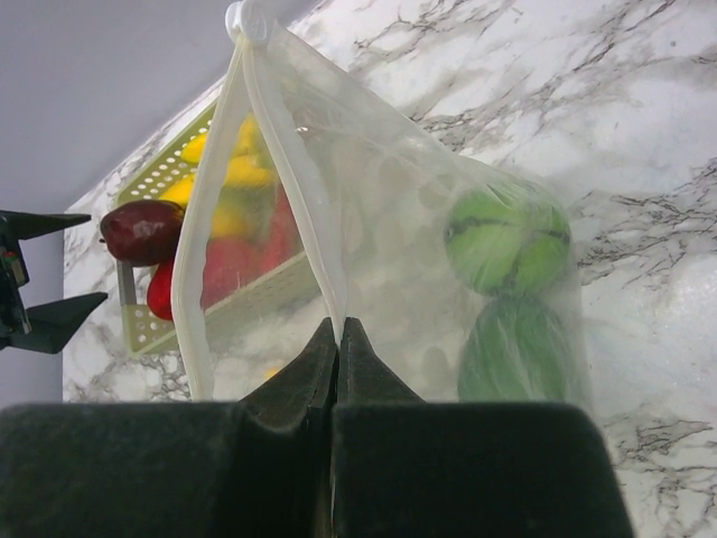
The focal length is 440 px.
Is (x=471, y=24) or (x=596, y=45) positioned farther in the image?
(x=471, y=24)

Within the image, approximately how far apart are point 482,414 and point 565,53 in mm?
388

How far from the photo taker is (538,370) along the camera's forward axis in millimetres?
316

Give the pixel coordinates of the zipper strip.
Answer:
(294, 179)

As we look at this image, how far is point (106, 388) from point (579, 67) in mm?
692

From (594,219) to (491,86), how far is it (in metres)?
0.145

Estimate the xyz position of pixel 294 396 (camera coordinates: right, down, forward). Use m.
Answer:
(-0.013, 0.023, 0.082)

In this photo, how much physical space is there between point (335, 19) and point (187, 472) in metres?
0.546

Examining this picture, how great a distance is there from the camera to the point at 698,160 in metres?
0.283

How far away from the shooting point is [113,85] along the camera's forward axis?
0.574 m

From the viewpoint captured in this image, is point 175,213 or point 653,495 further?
point 175,213

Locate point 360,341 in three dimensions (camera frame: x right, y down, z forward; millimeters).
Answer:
(0, 19, 118)

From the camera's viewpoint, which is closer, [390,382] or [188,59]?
[390,382]

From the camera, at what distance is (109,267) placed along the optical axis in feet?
2.221

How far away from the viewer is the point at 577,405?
300 mm

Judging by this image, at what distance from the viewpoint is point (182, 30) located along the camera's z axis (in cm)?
51.9

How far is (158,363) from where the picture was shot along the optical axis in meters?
0.570

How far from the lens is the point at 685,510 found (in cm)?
26.1
